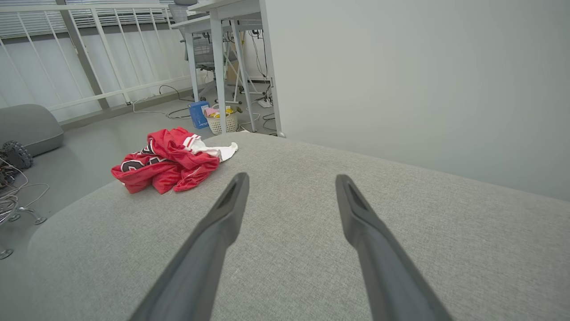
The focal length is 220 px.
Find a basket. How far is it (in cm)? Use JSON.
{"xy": [232, 125], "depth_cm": 159.5}
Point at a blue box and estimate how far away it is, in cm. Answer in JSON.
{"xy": [197, 107], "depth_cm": 170.7}
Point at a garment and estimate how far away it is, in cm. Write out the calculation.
Location: (175, 163)
Endpoints: (151, 132), (196, 185)
Size in pixels = √((196 - 151)² + (185 - 132)²) = 70 px
Actual size ≈ 11.9 cm
Distance from the camera = focal length · actual size / size in pixels = 220 · 11.9 / 70 = 37.4 cm
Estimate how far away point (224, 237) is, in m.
0.079
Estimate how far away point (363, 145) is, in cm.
66.3
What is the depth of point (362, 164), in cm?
39.6
